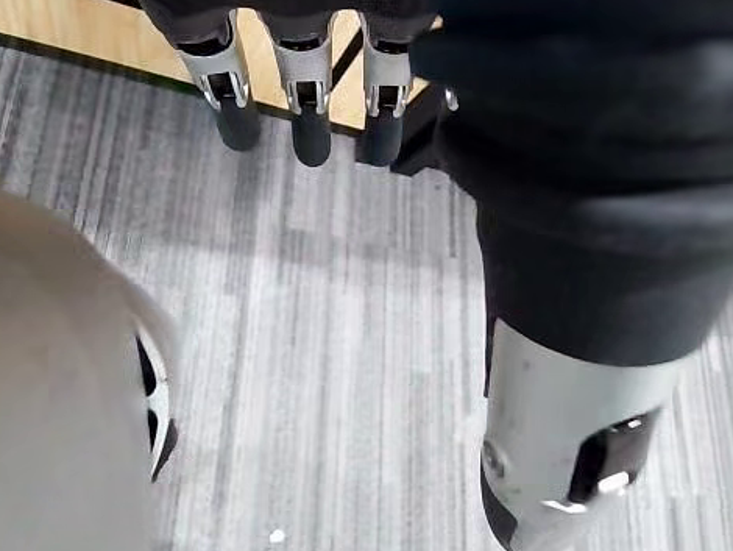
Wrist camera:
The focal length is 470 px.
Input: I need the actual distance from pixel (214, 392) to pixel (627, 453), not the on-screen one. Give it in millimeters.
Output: 618
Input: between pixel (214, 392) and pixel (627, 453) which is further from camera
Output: pixel (214, 392)
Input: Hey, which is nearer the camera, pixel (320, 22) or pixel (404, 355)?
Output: pixel (320, 22)
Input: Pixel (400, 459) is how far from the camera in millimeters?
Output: 698
